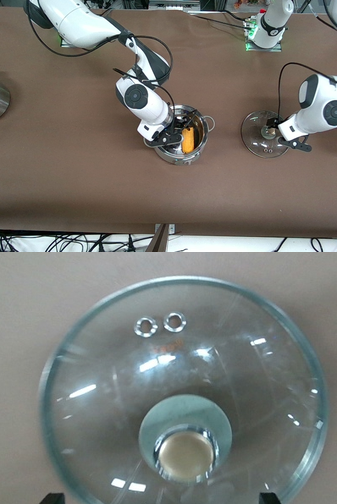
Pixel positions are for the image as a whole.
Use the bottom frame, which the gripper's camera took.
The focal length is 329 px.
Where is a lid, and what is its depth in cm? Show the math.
Position in the image: (181, 364)
Edge pixels: (78, 500), (288, 320)
Apparent size = √((288 - 78)² + (500 - 320)²) = 277 px
Physical size ≈ 23.5 cm
Depth = focal length · physical size / apparent size = 329 · 23.5 / 277 = 27.9 cm
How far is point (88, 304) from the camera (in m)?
0.247
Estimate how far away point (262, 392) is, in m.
0.270
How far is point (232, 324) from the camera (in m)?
0.255
